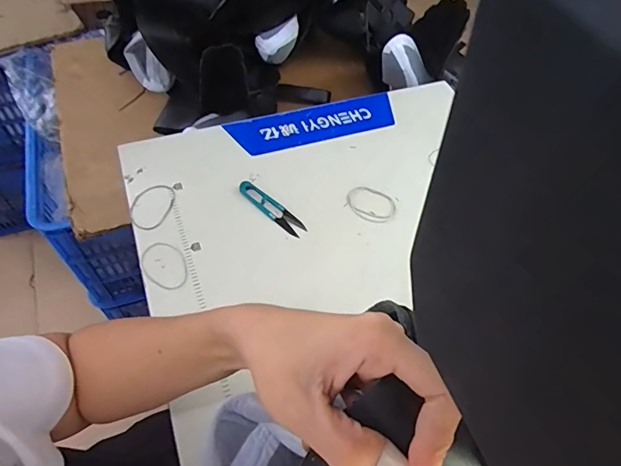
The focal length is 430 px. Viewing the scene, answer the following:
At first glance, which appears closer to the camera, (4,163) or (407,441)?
(407,441)

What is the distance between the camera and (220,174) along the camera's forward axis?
56.7cm

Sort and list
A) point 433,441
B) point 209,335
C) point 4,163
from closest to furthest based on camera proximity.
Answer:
point 433,441
point 209,335
point 4,163

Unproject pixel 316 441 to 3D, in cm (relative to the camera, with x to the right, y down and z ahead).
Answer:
(0.3, 9.8, 20.2)

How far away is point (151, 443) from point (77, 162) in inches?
20.69

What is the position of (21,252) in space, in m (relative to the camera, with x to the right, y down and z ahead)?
(-0.899, 0.061, 1.335)

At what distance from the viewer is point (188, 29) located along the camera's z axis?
2.324 feet

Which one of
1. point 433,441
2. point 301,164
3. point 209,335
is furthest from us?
point 301,164

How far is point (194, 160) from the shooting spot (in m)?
0.585

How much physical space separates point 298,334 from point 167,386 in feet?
0.483

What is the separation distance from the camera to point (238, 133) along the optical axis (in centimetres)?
63.0

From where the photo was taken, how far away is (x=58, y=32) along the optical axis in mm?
1006

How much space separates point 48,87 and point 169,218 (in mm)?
595

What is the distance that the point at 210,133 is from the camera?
614 mm

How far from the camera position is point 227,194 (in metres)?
0.556

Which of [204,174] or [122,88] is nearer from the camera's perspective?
[204,174]

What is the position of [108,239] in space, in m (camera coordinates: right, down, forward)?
(-0.372, 0.012, 0.791)

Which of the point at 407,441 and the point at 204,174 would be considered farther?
the point at 204,174

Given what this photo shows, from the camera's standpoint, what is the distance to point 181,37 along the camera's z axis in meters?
0.717

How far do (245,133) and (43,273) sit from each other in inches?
45.77

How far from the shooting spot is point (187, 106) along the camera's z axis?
2.411 feet

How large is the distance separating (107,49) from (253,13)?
0.306 metres

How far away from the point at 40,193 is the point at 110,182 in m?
0.151
